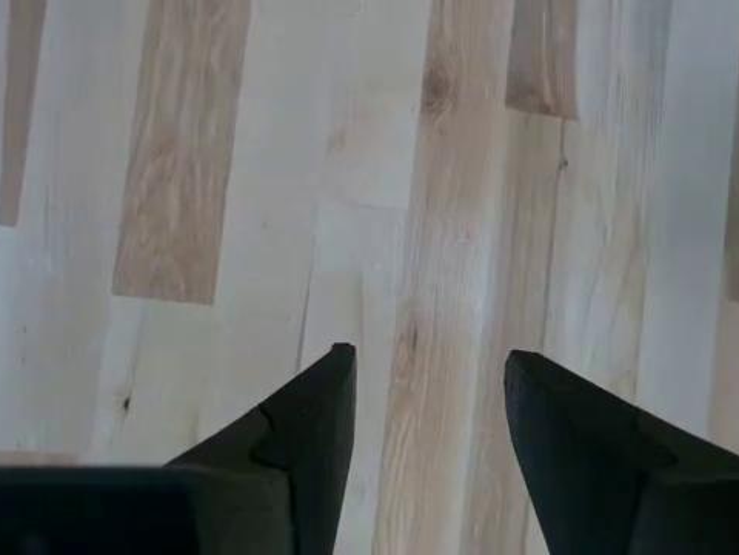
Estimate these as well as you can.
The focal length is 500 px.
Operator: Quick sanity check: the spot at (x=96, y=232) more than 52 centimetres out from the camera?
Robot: no
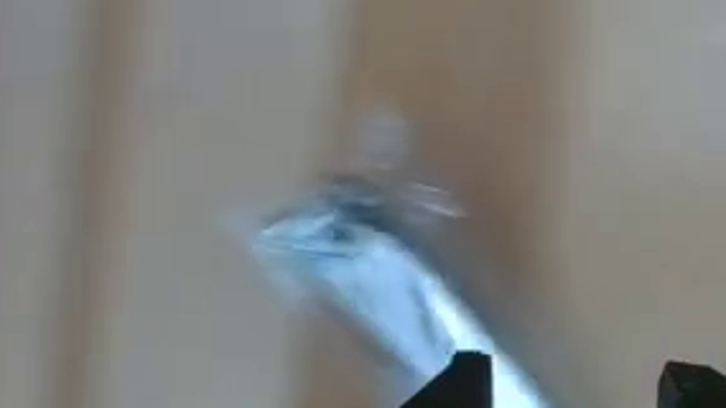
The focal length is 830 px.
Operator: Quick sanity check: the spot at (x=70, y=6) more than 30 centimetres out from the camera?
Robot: no
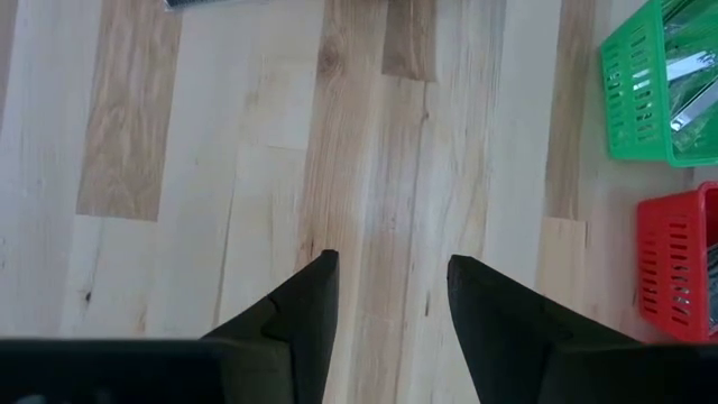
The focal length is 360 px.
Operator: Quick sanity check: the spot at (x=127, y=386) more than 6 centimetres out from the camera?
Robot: no
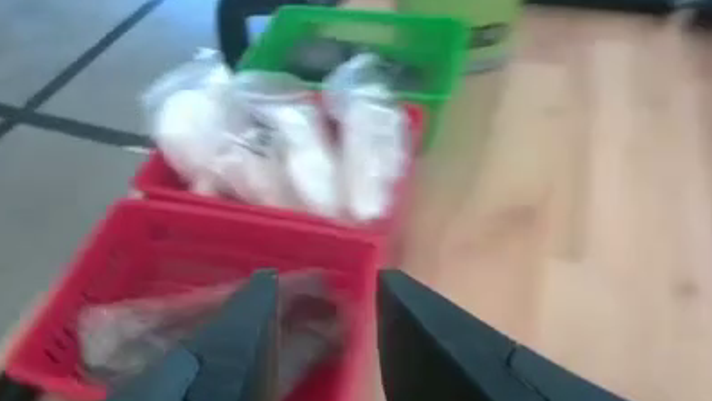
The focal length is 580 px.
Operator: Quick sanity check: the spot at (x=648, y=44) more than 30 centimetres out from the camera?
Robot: yes
